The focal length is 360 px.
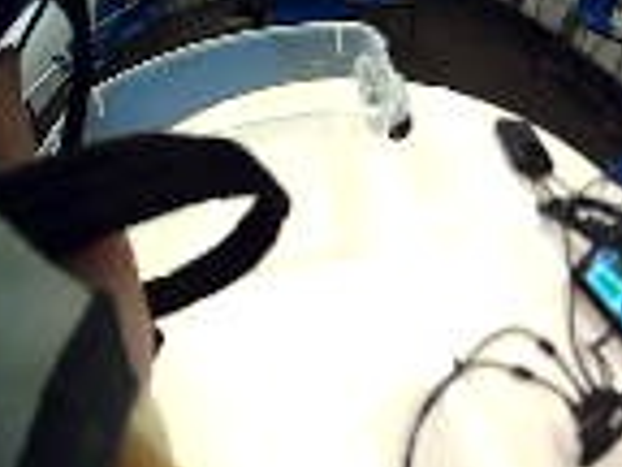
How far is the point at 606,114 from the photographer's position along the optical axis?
191.5 cm

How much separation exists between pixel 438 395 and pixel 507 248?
20.4 cm

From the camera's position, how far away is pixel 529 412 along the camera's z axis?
245 millimetres

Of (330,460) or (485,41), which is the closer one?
(330,460)

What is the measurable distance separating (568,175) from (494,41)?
3.045 m

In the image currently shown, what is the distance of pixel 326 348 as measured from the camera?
321 mm

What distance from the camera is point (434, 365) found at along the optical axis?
0.959 feet

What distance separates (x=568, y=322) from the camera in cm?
29.9

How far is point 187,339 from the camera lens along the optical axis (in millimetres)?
351

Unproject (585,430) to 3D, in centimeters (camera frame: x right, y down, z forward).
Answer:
(22.2, 16.2, 19.8)

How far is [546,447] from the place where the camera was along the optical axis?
22.0 cm

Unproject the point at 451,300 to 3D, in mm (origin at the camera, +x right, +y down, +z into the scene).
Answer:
(141, 66, 335)

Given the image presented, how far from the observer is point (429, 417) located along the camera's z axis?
0.263 m

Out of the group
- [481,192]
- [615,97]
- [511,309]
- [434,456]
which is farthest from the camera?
[615,97]

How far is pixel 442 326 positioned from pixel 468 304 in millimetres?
39

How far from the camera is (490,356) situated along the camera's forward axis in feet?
0.948

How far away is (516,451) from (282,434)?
0.684 feet

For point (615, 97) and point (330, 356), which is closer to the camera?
point (330, 356)

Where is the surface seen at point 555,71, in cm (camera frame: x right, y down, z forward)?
(179.7, -152.0, 234.4)

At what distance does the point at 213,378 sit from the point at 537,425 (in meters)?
0.310

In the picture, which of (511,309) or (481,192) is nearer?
(511,309)

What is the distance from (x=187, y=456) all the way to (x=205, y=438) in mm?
25

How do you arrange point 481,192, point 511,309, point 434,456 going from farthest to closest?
point 481,192
point 511,309
point 434,456
